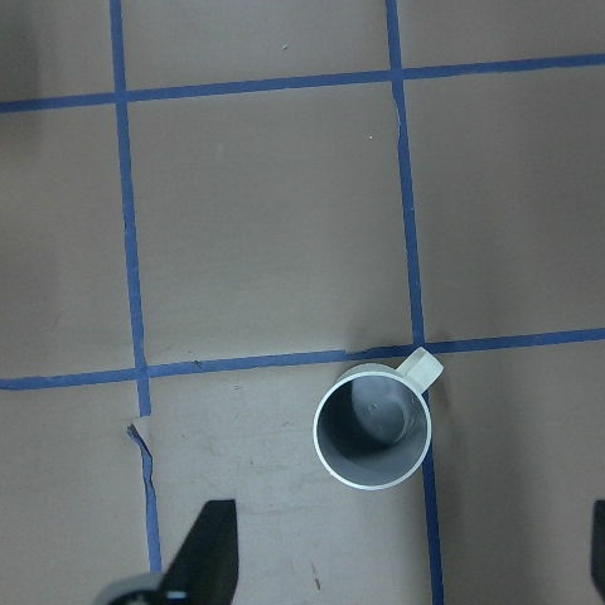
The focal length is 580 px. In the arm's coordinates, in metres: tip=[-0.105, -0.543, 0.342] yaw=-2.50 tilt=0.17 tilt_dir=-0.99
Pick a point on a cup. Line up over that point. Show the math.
Cup: at (371, 419)
Going straight down, the gripper lands at: (379, 393)
Gap right in the image ≈ -0.008 m
Gap up in the image ≈ -0.022 m
Image right, in the arm's axes = (cos(yaw), sin(yaw)) = (cos(-2.50), sin(-2.50)) = (-0.801, -0.598)
Image up, in the arm's axes = (-sin(yaw), cos(yaw)) = (0.598, -0.801)
Move = gap right × image right + gap up × image up = -0.008 × (-0.801, -0.598) + (-0.022) × (0.598, -0.801) = (-0.007, 0.022) m
New position = tip + move = (-0.105, -0.543) + (-0.007, 0.022) = (-0.112, -0.521) m
Distance to move = √((-0.007)² + 0.022²) = 0.023 m
Already lined up (within 0.02 m)? 0.023 ≥ 0.02, so no
